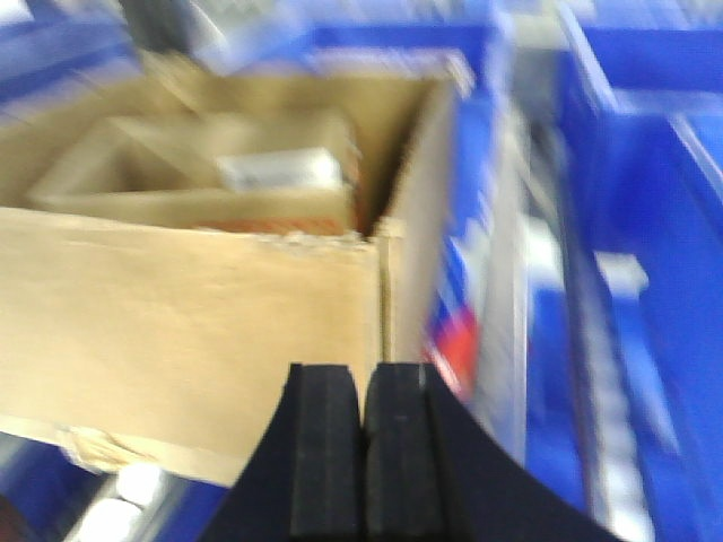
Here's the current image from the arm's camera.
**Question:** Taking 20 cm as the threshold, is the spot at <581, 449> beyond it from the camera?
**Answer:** Yes

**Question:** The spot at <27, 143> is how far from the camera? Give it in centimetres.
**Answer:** ~39.5 cm

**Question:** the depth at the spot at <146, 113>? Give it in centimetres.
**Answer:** ~49.9 cm

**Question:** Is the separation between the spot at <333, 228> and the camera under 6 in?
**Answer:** No

